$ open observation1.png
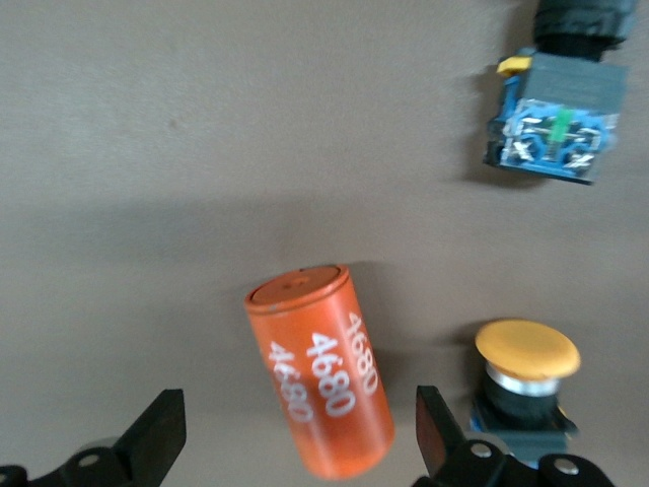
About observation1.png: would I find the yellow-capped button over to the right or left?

right

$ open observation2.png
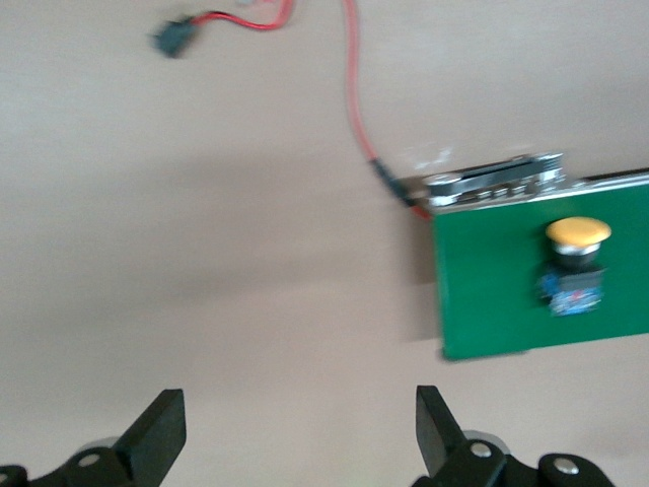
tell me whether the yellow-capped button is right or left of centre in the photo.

right

